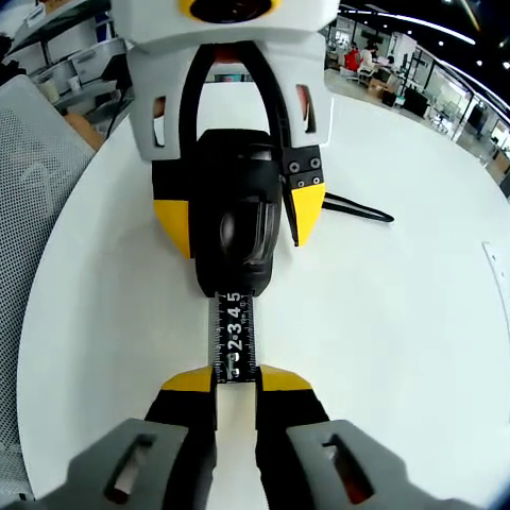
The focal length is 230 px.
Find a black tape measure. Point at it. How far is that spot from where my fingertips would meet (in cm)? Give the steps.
Where the fingertips would meet: at (245, 365), depth ≈ 12.5 cm
Black tape measure: at (233, 345), depth ≈ 12.1 cm
Ahead = object depth − fingertip depth = 12.1 − 12.5 = -0.4 cm
Right of the fingertips ≈ -0.7 cm
Down from the fingertips ≈ -1.5 cm
Distance = √(ahead² + right² + down²) = √((-0.4)² + (-0.7)² + (-1.5)²) = 1.7 cm
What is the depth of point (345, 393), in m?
0.114
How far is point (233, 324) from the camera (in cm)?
12.7
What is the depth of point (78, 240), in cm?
16.8
